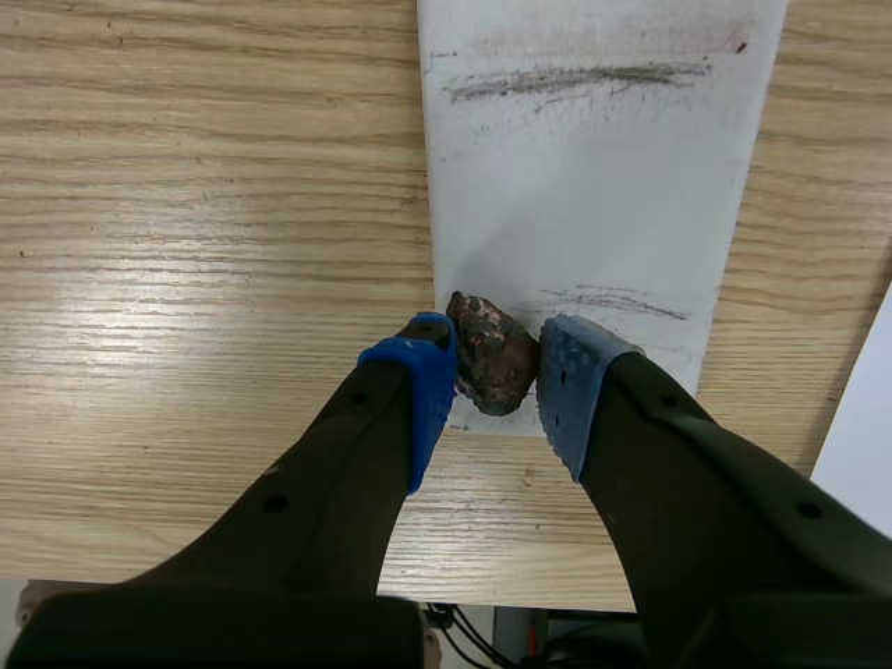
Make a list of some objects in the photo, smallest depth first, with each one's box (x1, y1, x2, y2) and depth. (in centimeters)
white paper sheet: [420, 0, 786, 392]; 10.2 cm
white paper sheet: [813, 291, 892, 538]; 15.0 cm

